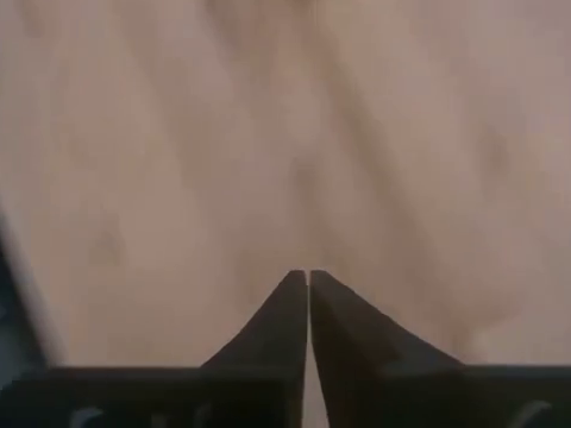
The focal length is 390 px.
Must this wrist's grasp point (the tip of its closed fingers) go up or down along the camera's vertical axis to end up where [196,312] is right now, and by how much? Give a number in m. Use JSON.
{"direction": "down", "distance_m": 0.032}

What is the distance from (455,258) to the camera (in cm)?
19.4

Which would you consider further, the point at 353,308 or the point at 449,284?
the point at 449,284

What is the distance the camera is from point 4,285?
0.203 meters

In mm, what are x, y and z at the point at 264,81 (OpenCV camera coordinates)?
(-11, -70, 204)

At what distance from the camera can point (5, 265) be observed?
0.204 metres

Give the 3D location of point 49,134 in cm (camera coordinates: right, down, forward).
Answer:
(-13.0, -4.4, 20.8)

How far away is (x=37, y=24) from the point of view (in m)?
0.212

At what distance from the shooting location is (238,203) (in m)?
0.201

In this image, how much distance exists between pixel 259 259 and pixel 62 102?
14.0 centimetres

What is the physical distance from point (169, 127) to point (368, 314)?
0.538ft

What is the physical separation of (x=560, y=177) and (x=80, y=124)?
253 millimetres

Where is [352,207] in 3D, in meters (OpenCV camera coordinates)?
(0.034, -0.003, 0.198)

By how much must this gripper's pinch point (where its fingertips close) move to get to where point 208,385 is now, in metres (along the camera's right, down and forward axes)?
(-0.014, -0.004, -0.075)

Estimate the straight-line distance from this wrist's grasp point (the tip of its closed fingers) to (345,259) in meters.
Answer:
0.090

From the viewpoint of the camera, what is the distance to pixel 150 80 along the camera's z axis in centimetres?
20.7

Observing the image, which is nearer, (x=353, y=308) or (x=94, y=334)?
(x=353, y=308)

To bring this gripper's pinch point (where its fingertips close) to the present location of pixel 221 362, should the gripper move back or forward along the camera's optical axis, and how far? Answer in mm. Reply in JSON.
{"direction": "back", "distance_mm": 51}

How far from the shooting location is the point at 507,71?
0.199 metres

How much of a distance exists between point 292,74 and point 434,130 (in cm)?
7.9

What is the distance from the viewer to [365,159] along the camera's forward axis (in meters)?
0.199

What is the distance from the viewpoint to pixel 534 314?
0.627ft

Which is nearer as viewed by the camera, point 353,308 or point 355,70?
point 353,308

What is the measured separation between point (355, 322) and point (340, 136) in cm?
14.1

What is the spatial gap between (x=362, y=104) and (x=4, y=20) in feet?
0.681
